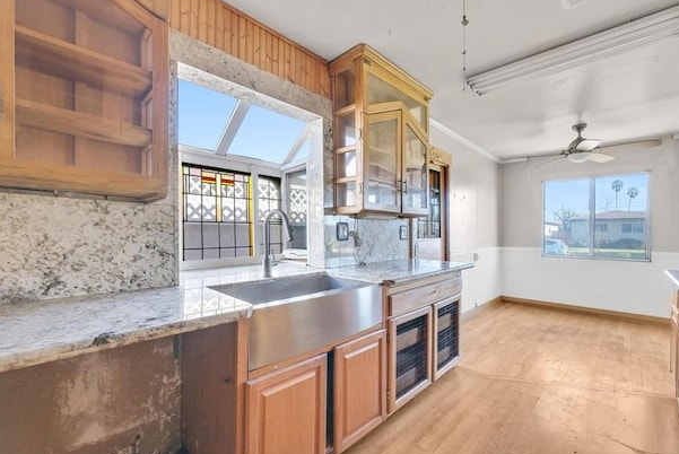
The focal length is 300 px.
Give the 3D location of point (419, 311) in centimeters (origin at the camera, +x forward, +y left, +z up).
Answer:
(205, -56, -59)

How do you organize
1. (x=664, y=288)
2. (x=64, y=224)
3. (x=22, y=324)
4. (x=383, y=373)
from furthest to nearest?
(x=664, y=288) → (x=383, y=373) → (x=64, y=224) → (x=22, y=324)

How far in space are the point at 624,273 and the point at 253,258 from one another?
5.11 meters

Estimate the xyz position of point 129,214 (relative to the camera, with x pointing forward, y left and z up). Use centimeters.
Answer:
(138, 96, 6)

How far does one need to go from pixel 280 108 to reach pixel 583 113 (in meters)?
3.18

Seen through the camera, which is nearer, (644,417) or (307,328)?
(307,328)

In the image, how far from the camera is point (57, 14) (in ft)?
3.53

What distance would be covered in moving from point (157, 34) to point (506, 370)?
10.8 feet

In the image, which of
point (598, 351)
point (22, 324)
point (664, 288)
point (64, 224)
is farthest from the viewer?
point (664, 288)

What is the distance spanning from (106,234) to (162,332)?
0.70m

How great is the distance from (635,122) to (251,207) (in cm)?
433

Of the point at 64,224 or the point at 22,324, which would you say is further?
the point at 64,224

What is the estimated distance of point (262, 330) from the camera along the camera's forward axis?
3.88ft

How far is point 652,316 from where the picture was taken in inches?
156

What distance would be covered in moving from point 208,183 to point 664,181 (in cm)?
561

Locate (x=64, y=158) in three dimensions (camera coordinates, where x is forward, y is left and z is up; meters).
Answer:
(1.08, 0.98, 0.24)

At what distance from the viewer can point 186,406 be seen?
1404mm

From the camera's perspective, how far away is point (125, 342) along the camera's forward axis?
82 cm

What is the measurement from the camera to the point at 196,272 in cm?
194

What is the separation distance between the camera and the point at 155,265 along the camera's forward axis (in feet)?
4.72

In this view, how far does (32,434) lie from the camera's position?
3.56 ft

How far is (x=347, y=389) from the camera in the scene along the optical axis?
1.54 m

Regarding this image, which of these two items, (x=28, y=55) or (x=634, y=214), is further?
(x=634, y=214)
